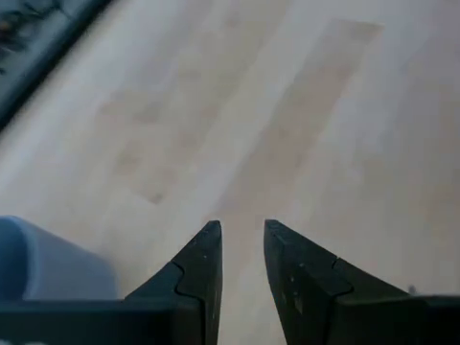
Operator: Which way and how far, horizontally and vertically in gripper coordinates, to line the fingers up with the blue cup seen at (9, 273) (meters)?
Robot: You'd move 0.163 m to the left and 0.094 m down.
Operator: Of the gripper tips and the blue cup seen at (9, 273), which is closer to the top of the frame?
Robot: The gripper tips are closer to the top edge than the blue cup seen at (9, 273).
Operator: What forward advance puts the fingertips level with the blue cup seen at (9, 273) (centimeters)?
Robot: Roughly 9.6 cm.
